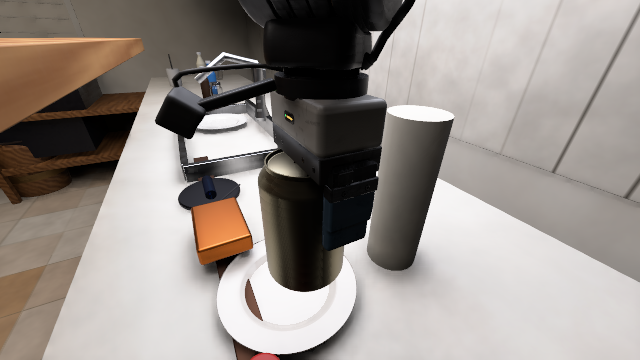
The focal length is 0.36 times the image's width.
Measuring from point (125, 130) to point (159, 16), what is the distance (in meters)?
1.366

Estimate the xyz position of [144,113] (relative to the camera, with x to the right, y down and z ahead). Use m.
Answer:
(-0.937, -0.355, 1.333)

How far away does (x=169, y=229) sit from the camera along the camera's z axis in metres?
0.531

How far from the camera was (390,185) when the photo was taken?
1.231 ft

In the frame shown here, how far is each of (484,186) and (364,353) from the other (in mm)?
830

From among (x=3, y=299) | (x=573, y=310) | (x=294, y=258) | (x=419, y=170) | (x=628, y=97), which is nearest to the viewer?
(x=294, y=258)

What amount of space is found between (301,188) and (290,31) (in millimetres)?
102

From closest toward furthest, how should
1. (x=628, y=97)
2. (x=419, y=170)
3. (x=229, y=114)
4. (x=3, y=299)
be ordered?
(x=419, y=170)
(x=628, y=97)
(x=229, y=114)
(x=3, y=299)

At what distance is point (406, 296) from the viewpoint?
401 mm

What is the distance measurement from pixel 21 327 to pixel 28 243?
80.1cm

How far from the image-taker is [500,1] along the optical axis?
2.457 ft

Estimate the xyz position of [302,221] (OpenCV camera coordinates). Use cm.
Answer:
(-1.4, 3.2, 19.3)

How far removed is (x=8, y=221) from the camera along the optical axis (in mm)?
1951

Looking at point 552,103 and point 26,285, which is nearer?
point 552,103

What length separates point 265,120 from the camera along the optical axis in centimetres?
106.9

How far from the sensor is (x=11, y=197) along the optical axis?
83.47 inches

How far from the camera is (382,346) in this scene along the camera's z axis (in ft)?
1.097

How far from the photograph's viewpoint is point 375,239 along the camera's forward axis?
1.441 ft

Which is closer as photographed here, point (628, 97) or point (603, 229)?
point (628, 97)

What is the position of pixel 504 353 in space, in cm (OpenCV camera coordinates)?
(24.4, 22.9, 32.9)

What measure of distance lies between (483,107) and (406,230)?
704 millimetres

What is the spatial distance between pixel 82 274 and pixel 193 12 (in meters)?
3.349

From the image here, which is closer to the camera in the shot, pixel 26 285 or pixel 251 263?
pixel 251 263
